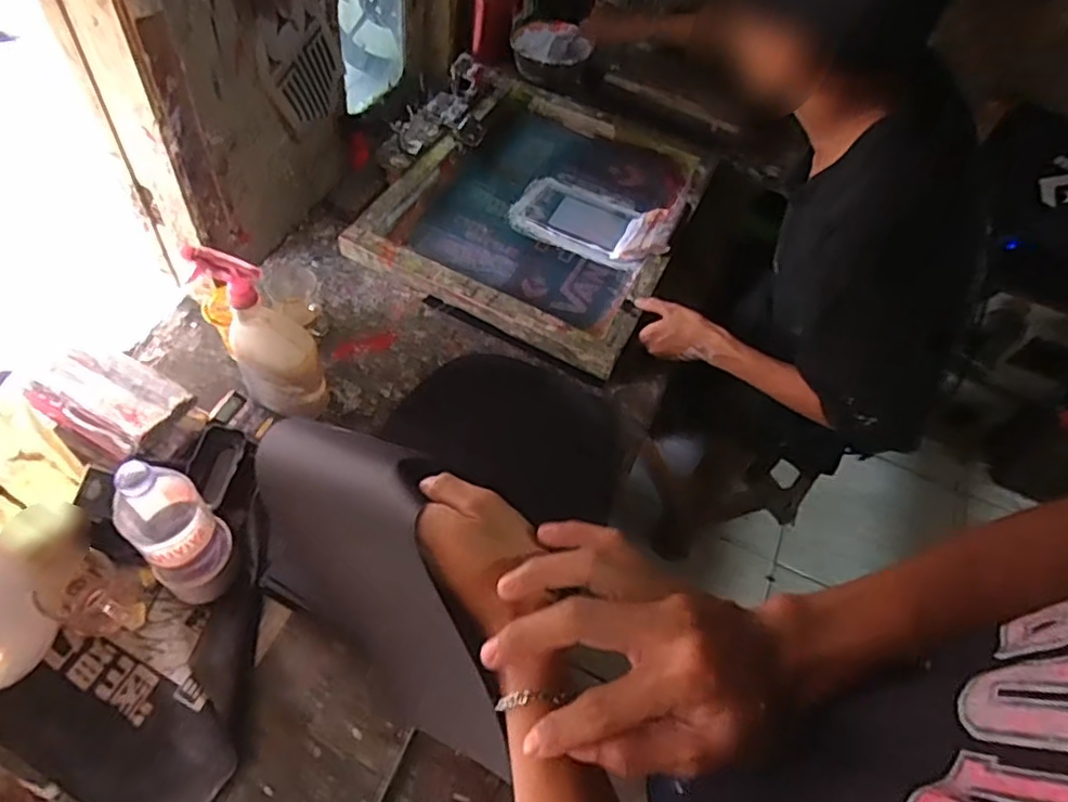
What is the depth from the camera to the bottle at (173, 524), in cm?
67.6
